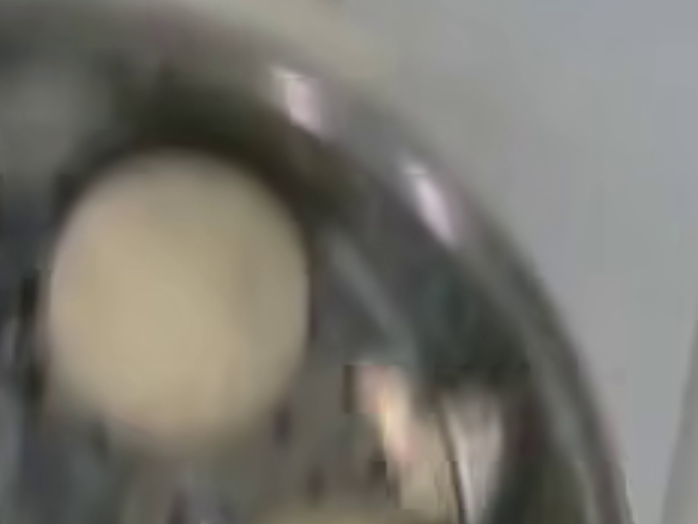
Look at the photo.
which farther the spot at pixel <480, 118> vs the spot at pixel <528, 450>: spot at pixel <480, 118>
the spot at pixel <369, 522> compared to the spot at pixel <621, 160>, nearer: spot at pixel <369, 522>
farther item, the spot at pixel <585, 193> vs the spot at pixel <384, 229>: spot at pixel <585, 193>
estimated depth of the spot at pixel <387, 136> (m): 0.246
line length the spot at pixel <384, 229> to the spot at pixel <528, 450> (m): 0.067
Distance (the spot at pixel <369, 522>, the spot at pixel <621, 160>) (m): 0.274
